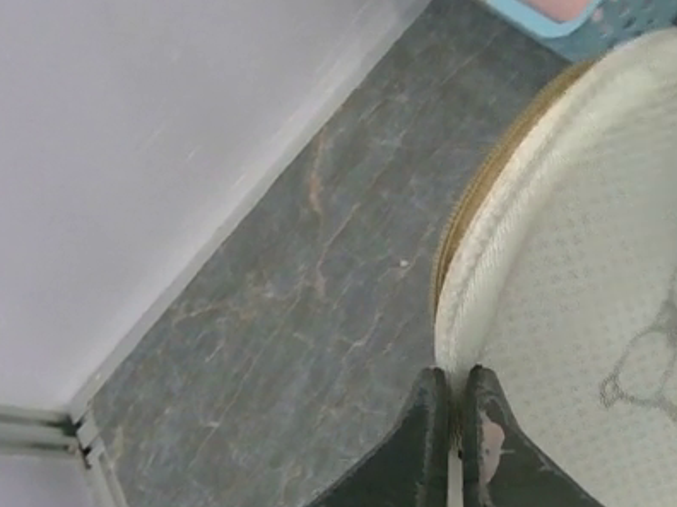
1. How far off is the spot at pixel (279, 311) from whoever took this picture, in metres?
0.578
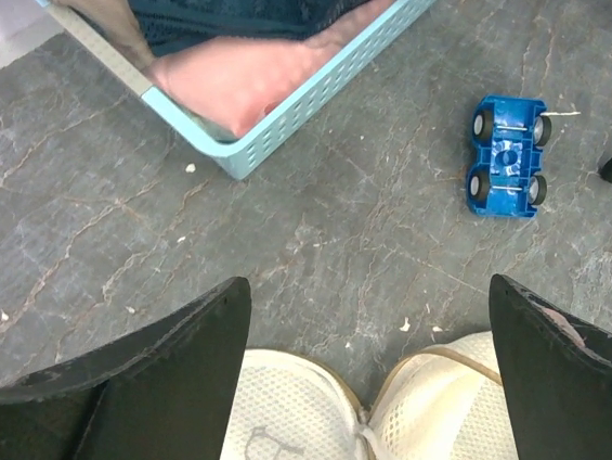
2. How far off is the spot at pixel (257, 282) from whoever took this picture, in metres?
0.356
